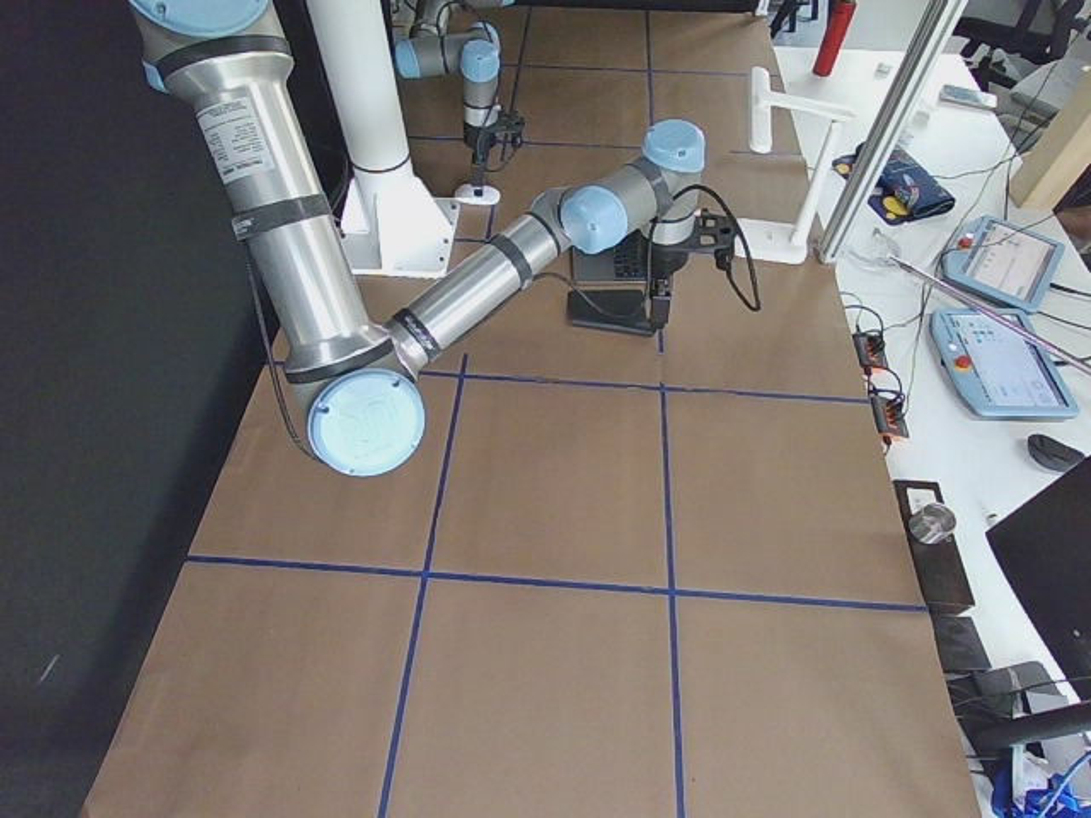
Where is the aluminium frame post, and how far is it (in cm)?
(933, 28), 102.1 cm
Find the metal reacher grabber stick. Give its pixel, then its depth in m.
(882, 249), 1.618 m
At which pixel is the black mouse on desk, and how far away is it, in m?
(1052, 454), 1.249 m
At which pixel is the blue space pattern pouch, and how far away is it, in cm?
(904, 191), 171.5 cm
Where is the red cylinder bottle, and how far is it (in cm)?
(837, 28), 200.9 cm
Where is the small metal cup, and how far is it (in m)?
(933, 522), 1.082 m
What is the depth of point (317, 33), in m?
1.075
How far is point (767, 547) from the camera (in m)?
1.053
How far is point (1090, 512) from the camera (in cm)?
81.6
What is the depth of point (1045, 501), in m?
0.893
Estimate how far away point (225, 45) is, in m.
0.530
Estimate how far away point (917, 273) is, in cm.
156.1
